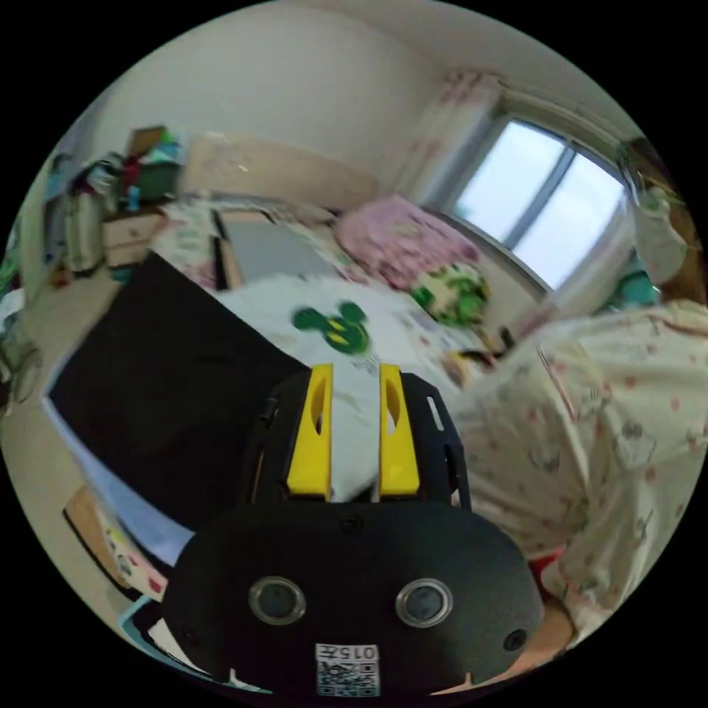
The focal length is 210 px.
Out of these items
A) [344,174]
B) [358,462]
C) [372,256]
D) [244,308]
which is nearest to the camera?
[358,462]

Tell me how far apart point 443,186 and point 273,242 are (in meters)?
2.003

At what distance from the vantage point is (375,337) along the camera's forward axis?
31.37 inches

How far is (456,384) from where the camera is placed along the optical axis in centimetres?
85.4

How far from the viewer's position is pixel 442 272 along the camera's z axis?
48.42 inches

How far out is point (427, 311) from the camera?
4.108ft

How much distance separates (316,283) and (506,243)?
1.985 m

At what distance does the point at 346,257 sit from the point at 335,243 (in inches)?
9.60

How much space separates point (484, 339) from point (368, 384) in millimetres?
1326

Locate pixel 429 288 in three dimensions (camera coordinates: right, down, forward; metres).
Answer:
(0.458, -0.458, 1.220)

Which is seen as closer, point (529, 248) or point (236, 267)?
point (236, 267)

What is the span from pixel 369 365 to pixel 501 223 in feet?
7.223

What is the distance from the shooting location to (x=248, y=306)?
62.5 centimetres

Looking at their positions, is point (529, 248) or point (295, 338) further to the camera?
point (529, 248)

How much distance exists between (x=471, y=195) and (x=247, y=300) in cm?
253.5

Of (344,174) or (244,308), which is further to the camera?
(344,174)

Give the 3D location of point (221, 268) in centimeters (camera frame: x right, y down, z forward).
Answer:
(-56.3, -38.5, 70.8)

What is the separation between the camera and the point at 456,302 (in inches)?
50.67

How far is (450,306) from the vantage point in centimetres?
125.1

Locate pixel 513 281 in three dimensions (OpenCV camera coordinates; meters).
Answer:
(1.388, -0.710, 1.453)

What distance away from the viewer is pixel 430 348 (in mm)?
956

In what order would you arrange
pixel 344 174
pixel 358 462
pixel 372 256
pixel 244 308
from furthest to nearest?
pixel 344 174
pixel 372 256
pixel 244 308
pixel 358 462

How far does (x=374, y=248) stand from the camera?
1270mm
